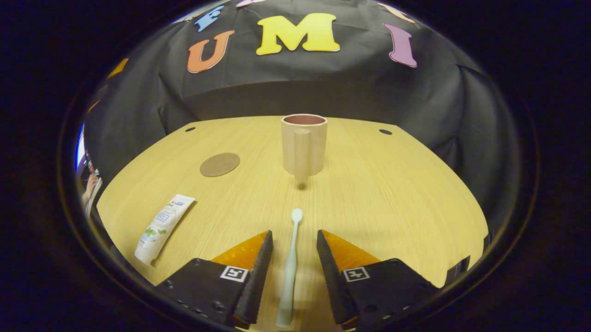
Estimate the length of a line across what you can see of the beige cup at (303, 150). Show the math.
Real size ≈ 7.0 cm
Edges: (282, 150), (325, 150)
Size in the image = 325 - 282 = 43 px
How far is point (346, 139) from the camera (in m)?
0.391
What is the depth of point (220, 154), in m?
0.307
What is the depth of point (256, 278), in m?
0.066
